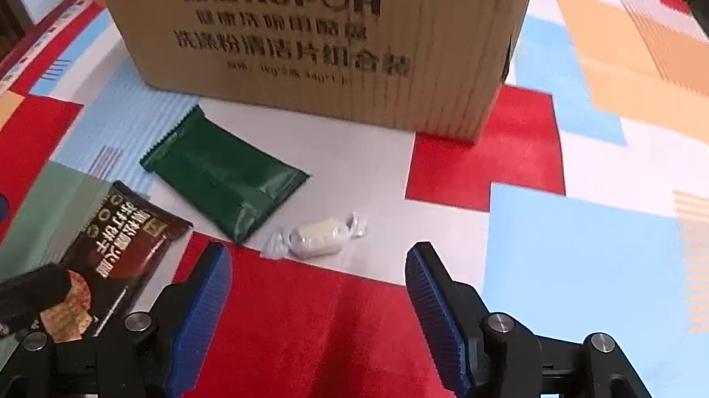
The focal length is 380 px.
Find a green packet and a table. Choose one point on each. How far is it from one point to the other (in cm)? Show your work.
Green packet: at (225, 177), depth ~ 20.2 cm
Table: at (617, 277), depth ~ 15.0 cm
Difference in the image plane ~ 22.5 cm
Depth difference = 20.2 - 15.0 = 5.2 cm
Total distance = sqrt(difference in the image plane**2 + depth difference**2) = sqrt(22.5**2 + 5.2**2) = 23.1 cm
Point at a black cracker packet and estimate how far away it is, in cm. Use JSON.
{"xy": [119, 256], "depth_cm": 16.9}
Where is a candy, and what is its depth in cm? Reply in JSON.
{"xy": [316, 238], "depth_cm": 18.3}
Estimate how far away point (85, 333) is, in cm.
14.4
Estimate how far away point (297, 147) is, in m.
0.220
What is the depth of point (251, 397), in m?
0.140
